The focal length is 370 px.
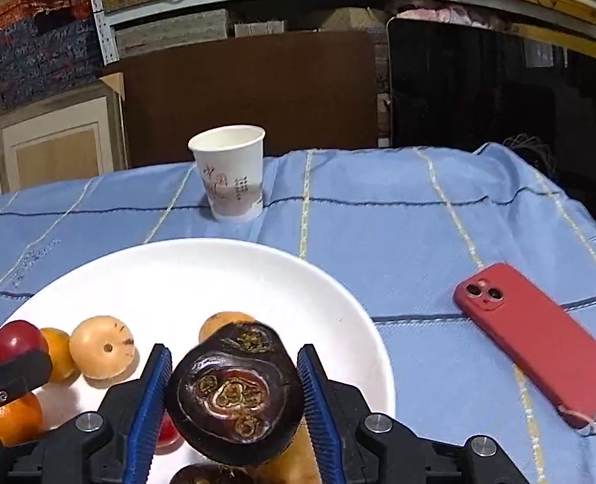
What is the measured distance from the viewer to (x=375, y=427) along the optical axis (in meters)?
0.08

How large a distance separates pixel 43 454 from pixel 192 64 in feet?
3.89

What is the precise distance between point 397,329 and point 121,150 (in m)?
1.12

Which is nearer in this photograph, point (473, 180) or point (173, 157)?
point (473, 180)

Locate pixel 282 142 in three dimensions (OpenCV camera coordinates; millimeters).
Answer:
(-43, -319, 1142)

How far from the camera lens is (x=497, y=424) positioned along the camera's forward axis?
173 millimetres

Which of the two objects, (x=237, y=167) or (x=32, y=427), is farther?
(x=237, y=167)

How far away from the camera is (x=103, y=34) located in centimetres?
98.1

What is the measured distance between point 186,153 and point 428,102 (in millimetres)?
787

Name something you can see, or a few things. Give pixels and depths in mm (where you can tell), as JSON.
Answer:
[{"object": "dark monitor", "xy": [506, 106], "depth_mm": 975}, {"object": "paper cup", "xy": [230, 171], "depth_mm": 326}, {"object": "plate", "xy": [203, 255], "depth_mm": 268}, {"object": "red phone", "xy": [536, 341], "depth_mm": 210}, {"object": "dark water chestnut", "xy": [236, 403]}]

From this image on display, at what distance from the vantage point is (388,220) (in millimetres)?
354

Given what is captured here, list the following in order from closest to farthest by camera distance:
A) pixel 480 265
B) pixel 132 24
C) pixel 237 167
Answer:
pixel 480 265 → pixel 237 167 → pixel 132 24

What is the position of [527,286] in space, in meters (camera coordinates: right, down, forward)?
(0.188, 0.032, 0.253)

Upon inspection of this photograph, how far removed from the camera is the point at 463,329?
236 millimetres

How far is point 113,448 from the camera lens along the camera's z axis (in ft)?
0.21

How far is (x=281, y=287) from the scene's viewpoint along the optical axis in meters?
0.25

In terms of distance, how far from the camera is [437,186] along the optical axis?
411mm

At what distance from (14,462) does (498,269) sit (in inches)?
12.57
